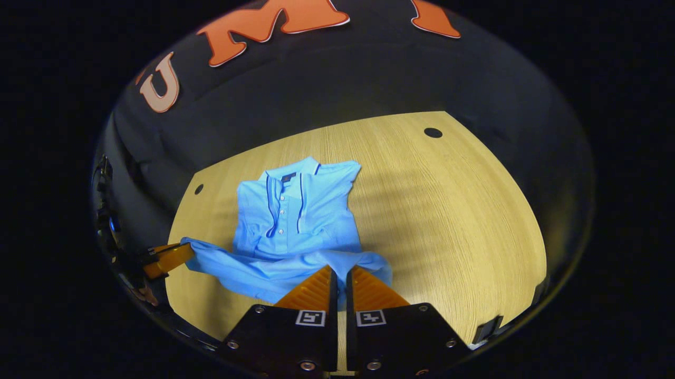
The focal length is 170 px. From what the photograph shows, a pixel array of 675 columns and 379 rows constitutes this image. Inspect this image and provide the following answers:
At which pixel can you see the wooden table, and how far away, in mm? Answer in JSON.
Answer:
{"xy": [453, 210], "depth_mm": 249}

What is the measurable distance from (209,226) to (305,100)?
47.9 cm

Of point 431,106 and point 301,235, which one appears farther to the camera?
point 431,106

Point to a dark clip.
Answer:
(488,327)

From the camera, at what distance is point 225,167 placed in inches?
20.51

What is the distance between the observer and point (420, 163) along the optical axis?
33.4cm

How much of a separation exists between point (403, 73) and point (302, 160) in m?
0.40

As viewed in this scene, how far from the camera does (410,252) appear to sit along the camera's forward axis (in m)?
0.23

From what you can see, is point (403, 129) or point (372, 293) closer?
point (372, 293)

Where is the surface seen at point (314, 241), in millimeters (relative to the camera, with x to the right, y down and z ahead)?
(-41, 92, 274)

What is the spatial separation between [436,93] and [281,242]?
2.080ft

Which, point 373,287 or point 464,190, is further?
point 464,190

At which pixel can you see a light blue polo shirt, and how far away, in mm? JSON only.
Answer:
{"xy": [295, 210], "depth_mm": 323}

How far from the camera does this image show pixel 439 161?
1.064 ft

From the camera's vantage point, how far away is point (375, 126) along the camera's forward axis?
463mm

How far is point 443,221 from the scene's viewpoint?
0.24 m

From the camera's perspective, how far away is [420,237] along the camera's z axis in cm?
23.9

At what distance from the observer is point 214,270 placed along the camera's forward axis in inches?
5.74

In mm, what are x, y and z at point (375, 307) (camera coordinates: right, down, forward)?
(21, 73, 73)

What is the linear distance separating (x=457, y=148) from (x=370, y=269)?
1.308ft
